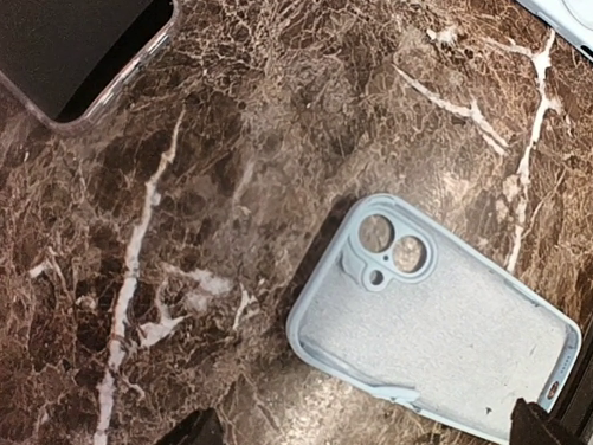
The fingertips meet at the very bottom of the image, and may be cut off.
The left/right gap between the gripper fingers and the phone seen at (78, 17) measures 12 centimetres left.
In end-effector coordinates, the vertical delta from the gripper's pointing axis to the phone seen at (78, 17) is 11 centimetres up.
